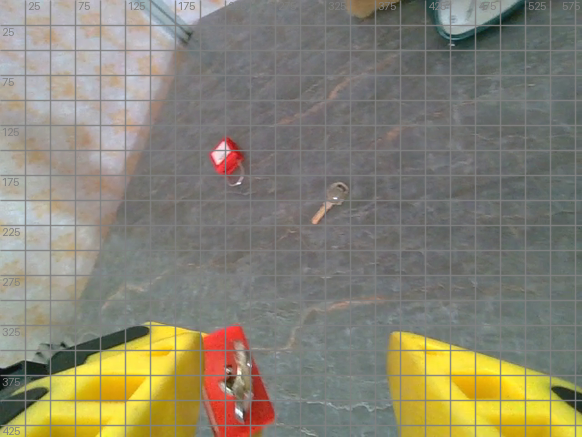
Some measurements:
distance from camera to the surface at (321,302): 340 millimetres
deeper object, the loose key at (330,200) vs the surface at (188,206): the surface at (188,206)
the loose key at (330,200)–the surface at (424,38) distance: 204 millimetres
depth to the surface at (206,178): 534 millimetres
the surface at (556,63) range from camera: 290 millimetres
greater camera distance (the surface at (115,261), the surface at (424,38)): the surface at (115,261)
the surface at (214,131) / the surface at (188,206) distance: 130 millimetres
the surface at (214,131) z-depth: 572 millimetres
